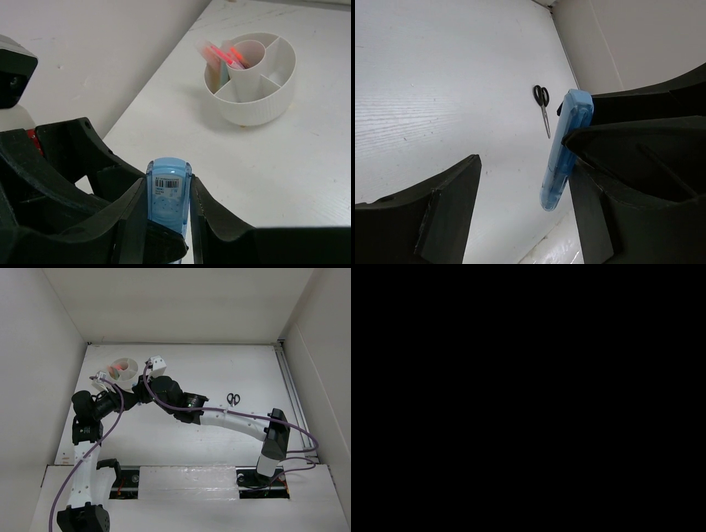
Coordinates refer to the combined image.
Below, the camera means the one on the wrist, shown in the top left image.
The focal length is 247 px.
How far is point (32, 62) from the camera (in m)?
0.168
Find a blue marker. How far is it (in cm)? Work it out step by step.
Location: (168, 190)
Edge pixels: (164, 225), (170, 158)
Span in pixels = √((170 - 164)² + (225 - 158)²) = 67 px
True span ≈ 4.2 cm
Distance from the camera = focal length · true span / span in pixels = 247 · 4.2 / 67 = 15.5 cm
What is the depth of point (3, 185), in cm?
12.1
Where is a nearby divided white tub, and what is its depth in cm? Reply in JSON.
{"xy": [252, 106], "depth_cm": 37.5}
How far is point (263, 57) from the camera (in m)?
0.363
